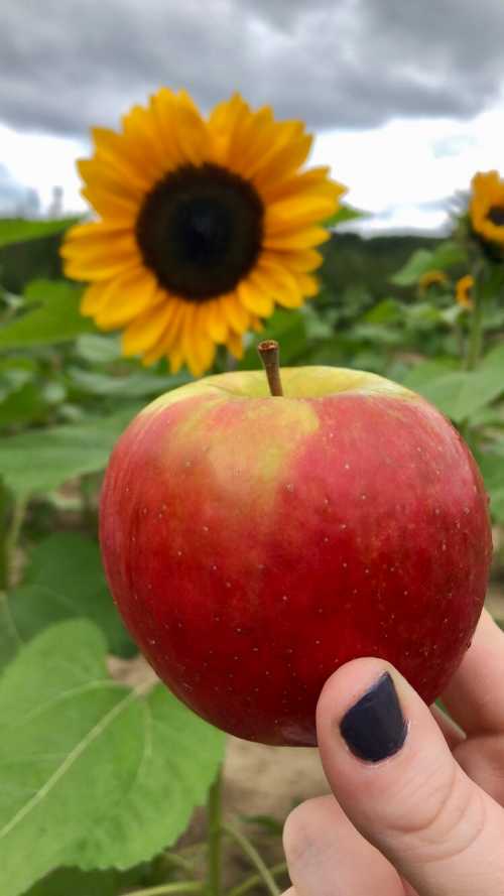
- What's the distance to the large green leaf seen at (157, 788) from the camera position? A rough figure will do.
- 65 centimetres.
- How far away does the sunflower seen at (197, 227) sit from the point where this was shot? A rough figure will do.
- 83 centimetres.
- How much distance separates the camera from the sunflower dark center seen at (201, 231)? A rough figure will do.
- 83 centimetres.
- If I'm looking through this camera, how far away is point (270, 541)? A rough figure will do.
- 50 centimetres.
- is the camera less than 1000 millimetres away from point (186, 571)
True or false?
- True.
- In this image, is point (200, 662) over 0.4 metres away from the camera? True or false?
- True.
